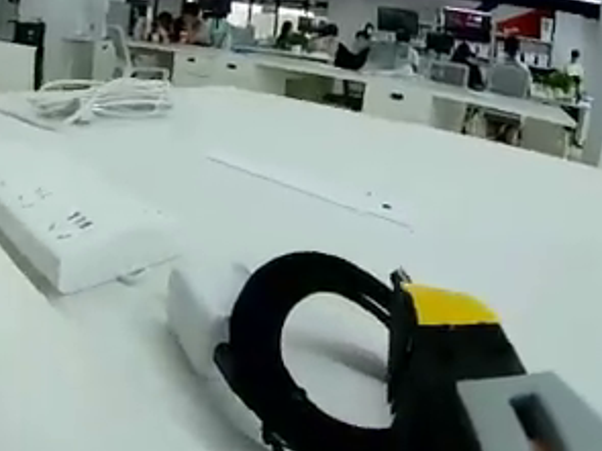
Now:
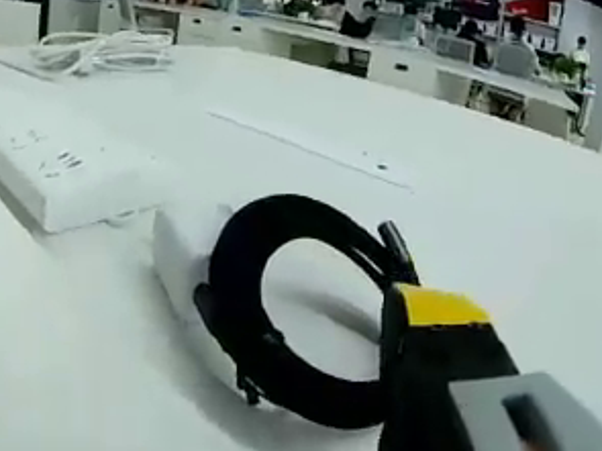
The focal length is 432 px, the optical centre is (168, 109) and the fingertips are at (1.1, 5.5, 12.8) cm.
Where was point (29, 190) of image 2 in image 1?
[40, 251]
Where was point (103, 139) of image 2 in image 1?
[109, 194]
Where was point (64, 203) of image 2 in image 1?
[77, 263]
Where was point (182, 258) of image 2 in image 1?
[201, 319]
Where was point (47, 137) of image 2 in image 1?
[54, 194]
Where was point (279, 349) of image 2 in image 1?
[303, 405]
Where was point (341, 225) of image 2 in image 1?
[355, 277]
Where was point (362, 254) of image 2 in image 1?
[372, 300]
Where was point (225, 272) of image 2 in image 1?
[244, 331]
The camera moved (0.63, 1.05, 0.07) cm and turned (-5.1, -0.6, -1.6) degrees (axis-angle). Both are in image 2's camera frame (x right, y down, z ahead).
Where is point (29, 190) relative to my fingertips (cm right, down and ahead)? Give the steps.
Match in image 1: (40, 251)
Lens distortion: too large to triangulate
Depth ~ 22.4 cm
Right of the camera ~ -7.6 cm
Down from the camera ~ 4.5 cm
Offset = (right, down, depth) - fingertips = (-7.6, 4.5, 22.4) - (1.1, 5.5, 12.8) = (-8.7, -1.0, 9.6) cm
If I closed now, would that point be between the fingertips? no
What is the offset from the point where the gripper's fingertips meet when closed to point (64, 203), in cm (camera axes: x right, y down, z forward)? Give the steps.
Match in image 1: (77, 263)
Lens distortion: too large to triangulate
Depth ~ 21.5 cm
Right of the camera ~ -5.4 cm
Down from the camera ~ 4.9 cm
Offset = (right, down, depth) - fingertips = (-5.4, 4.9, 21.5) - (1.1, 5.5, 12.8) = (-6.5, -0.6, 8.7) cm
If I closed now, would that point be between the fingertips? no
